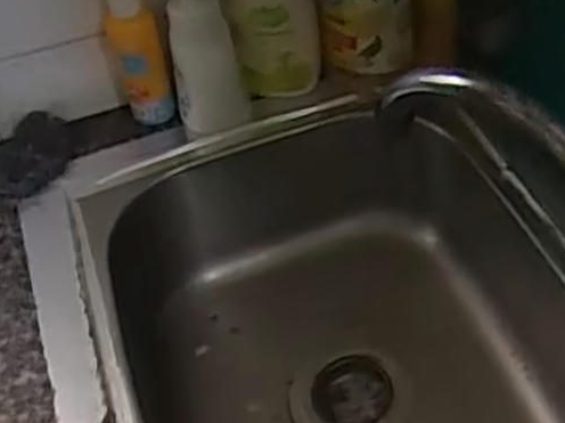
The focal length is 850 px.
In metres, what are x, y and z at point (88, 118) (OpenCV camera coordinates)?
(-0.181, -0.089, 0.810)

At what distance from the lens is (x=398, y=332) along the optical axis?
2.589 feet

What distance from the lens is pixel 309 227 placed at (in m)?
0.85

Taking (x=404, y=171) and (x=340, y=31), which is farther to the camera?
(x=404, y=171)

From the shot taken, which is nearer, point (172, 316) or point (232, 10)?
point (232, 10)

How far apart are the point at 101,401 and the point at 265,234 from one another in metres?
0.27

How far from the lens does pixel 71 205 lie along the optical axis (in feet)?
2.49

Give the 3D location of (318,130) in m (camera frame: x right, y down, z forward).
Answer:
(0.034, -0.076, 0.790)

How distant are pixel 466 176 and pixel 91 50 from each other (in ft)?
1.20

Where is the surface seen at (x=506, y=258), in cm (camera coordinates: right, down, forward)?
(23.8, 5.0, 89.4)

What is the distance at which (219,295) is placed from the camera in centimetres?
81.8

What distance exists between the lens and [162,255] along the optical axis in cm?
79.5

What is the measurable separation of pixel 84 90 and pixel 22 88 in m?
0.05

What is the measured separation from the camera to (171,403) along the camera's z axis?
2.565ft

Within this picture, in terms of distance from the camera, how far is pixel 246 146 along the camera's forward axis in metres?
0.78

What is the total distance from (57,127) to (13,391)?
0.876 ft

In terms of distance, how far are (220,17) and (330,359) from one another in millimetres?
323

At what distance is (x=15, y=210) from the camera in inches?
29.93

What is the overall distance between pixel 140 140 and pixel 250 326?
0.655 feet

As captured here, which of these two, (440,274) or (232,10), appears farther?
(440,274)

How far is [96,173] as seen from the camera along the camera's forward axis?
2.533ft
